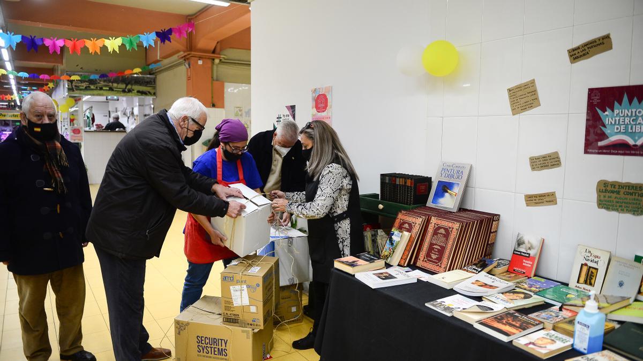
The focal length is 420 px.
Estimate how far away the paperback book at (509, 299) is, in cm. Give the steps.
Opposite edges: (483, 297), (544, 303)
True size ≈ 29.3 cm
Apparent size = √((544 - 483)² + (303 - 297)²) = 61 px
Depth = focal length × true size / apparent size = 420 × 29.3 / 61 = 201.7 cm
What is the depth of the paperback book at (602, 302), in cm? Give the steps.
Opposite edges: (566, 302), (626, 305)
True size ≈ 26.7 cm
Apparent size = √((626 - 566)² + (305 - 302)²) = 60 px
Depth = focal length × true size / apparent size = 420 × 26.7 / 60 = 186.9 cm
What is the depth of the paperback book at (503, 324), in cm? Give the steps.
Opposite edges: (472, 325), (542, 327)
True size ≈ 29.0 cm
Apparent size = √((542 - 472)² + (327 - 325)²) = 70 px
Depth = focal length × true size / apparent size = 420 × 29.0 / 70 = 174.0 cm
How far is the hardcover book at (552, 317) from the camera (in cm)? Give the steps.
Opposite edges: (528, 315), (576, 313)
True size ≈ 20.8 cm
Apparent size = √((576 - 528)² + (315 - 313)²) = 48 px
Depth = focal length × true size / apparent size = 420 × 20.8 / 48 = 182.0 cm
